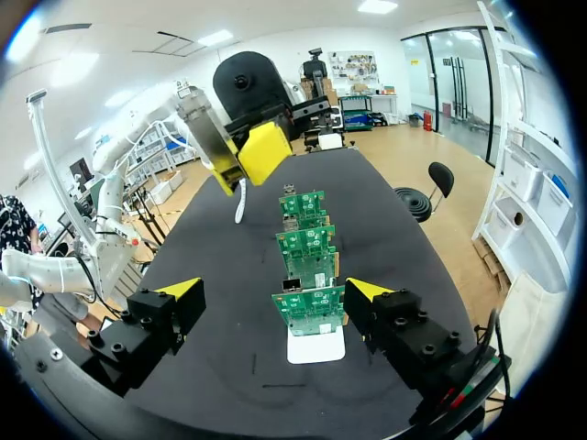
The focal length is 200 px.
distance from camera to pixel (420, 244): 0.30 m
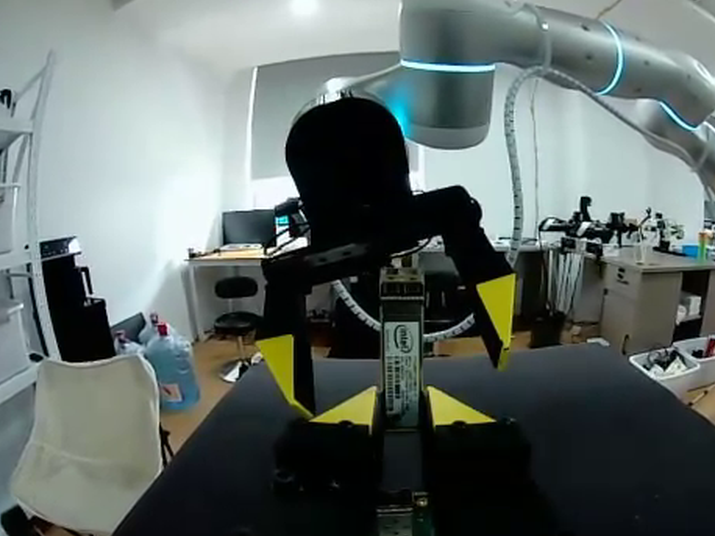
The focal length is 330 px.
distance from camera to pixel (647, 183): 2.30 m
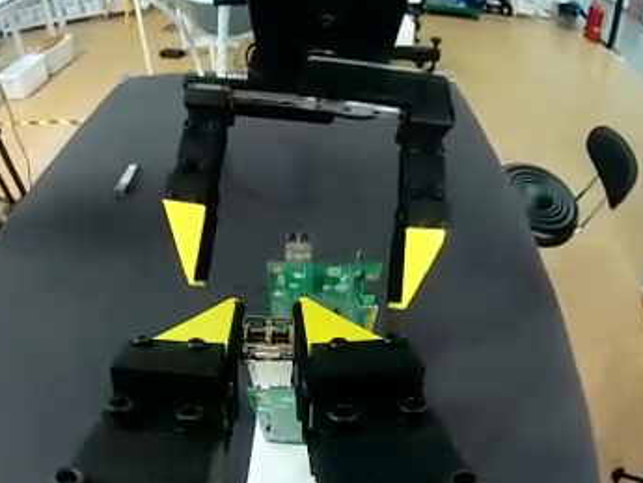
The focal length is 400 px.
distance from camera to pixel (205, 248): 0.17 m
